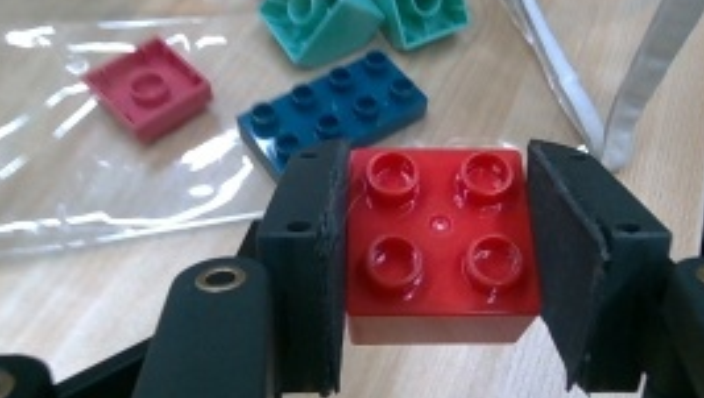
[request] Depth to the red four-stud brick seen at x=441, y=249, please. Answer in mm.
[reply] About 112 mm.
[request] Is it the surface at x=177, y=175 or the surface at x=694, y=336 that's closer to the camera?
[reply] The surface at x=694, y=336, by the look of it.
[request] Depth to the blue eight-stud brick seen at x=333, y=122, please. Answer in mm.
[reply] Roughly 205 mm.
